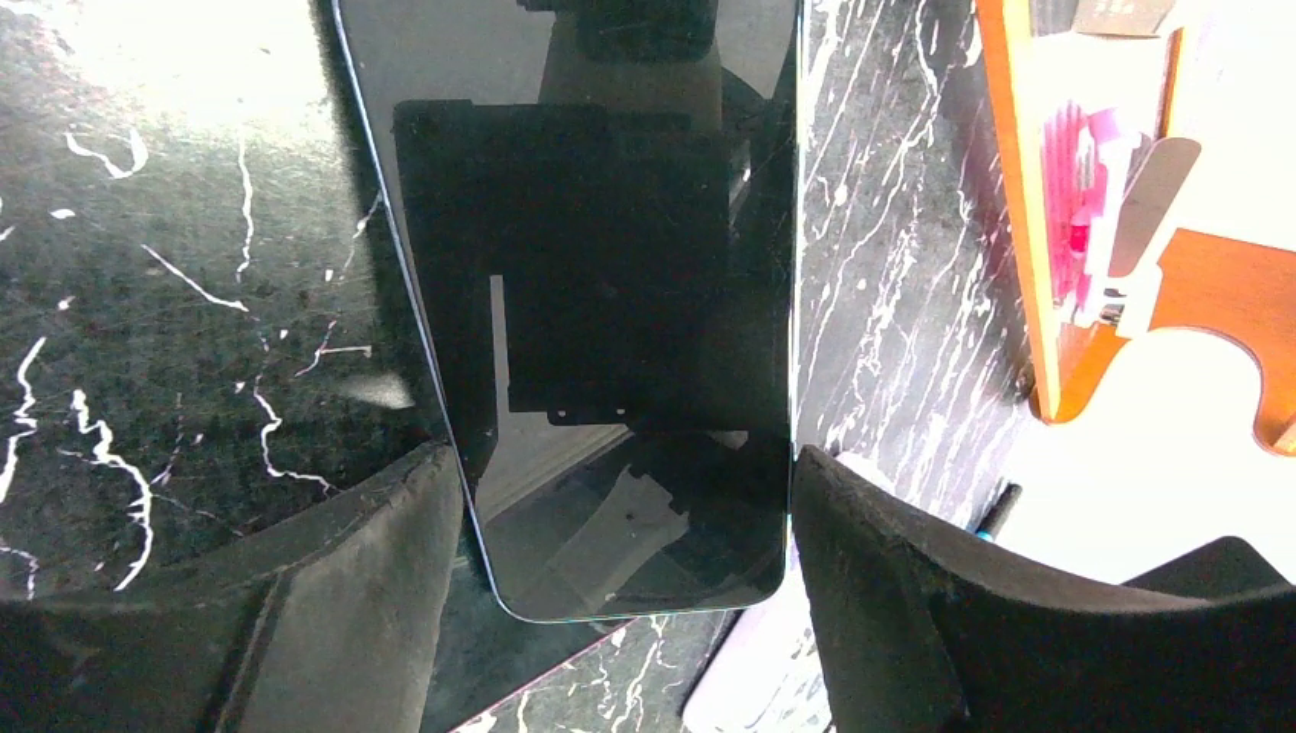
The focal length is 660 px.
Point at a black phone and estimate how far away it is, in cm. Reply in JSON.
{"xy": [583, 121], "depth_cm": 11.4}
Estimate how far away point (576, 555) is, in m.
0.15
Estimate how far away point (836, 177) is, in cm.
21.7
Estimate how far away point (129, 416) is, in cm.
10.3
